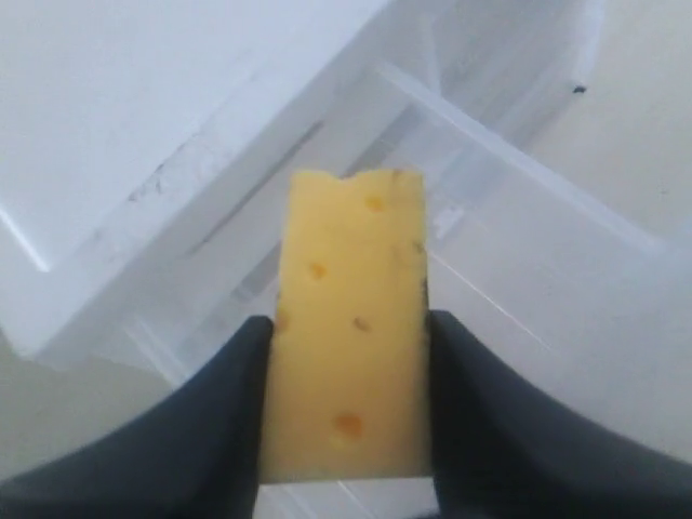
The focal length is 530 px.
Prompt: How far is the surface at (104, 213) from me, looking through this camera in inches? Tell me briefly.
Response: About 7.2 in.

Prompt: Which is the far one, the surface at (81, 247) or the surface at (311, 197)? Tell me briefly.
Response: Probably the surface at (81, 247).

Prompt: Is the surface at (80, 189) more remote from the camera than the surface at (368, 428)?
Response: Yes.

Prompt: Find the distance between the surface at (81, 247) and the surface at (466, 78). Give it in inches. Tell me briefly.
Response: Just about 8.6 in.

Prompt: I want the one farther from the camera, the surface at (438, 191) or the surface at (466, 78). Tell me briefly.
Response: It would be the surface at (438, 191).

